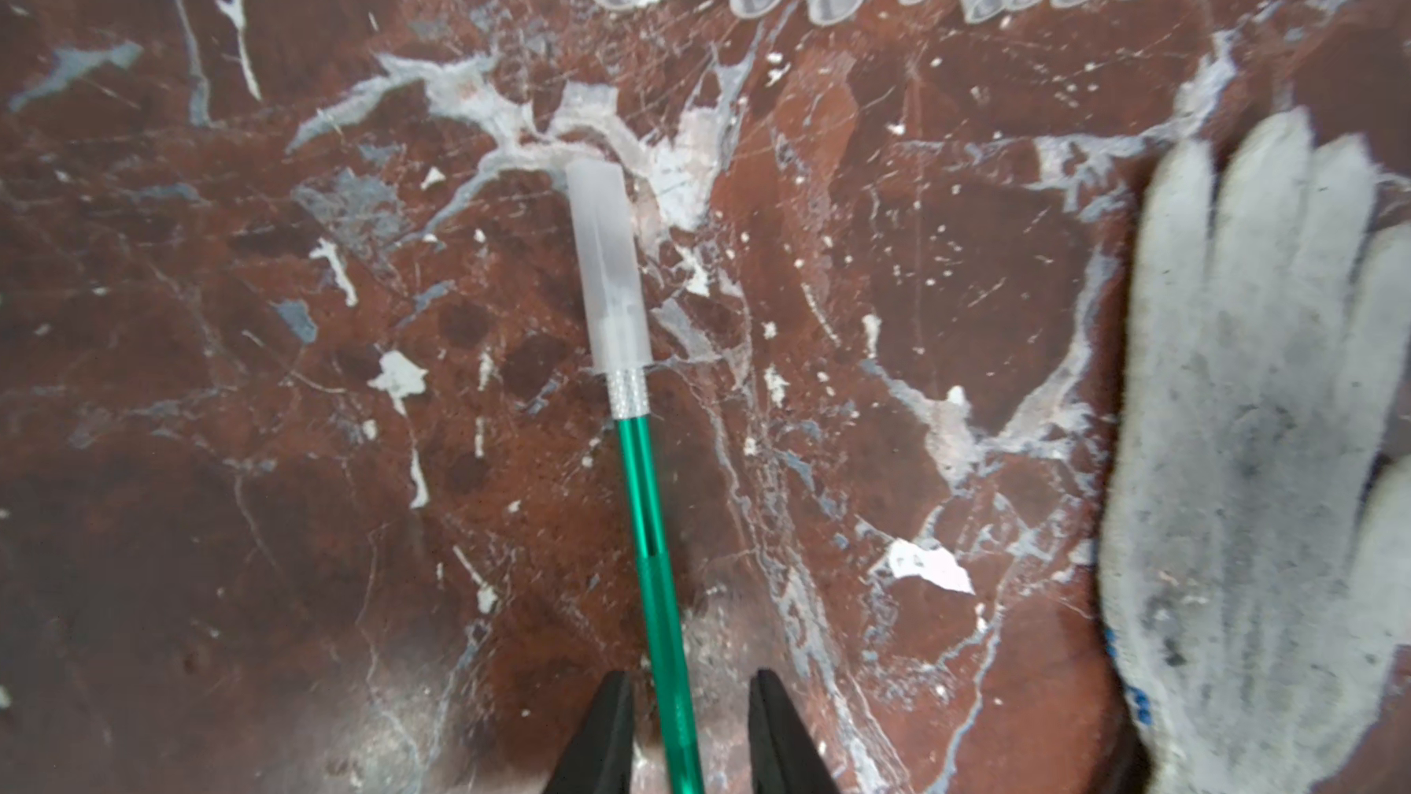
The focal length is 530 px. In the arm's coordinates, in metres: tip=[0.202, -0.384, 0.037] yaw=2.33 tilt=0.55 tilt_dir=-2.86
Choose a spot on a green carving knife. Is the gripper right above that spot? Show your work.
Green carving knife: pixel (648, 517)
Spot straight below the gripper: (665, 650)
Error right in the image ≈ -0.004 m
Error up in the image ≈ 0.027 m
Image right, in the arm's axes = (cos(yaw), sin(yaw)) = (cos(2.33), sin(2.33)) = (-0.688, 0.725)
Image up, in the arm's axes = (-sin(yaw), cos(yaw)) = (-0.725, -0.688)
Move = error right * image right + error up * image up = -0.004 * (-0.688, 0.725) + 0.027 * (-0.725, -0.688) = (-0.017, -0.021) m
Target = tip + move = (0.202, -0.384) + (-0.017, -0.021) = (0.185, -0.405) m
Length of the move = sqrt((-0.017)^2 + (-0.021)^2) = 0.027 m
Lined up (within 0.02 m)? 0.027 >= 0.02, so no
